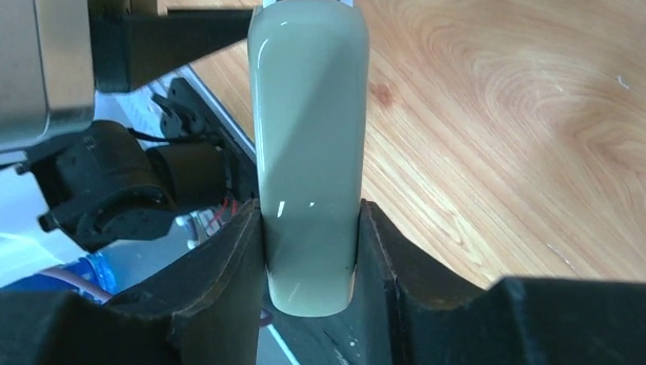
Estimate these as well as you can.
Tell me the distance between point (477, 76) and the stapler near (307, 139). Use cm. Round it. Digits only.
16

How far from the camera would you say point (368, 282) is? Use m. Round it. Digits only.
0.11

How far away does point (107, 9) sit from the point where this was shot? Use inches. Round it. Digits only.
5

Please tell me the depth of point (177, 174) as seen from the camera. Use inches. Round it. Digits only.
14

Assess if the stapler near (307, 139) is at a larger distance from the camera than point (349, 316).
no

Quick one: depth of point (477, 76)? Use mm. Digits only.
240

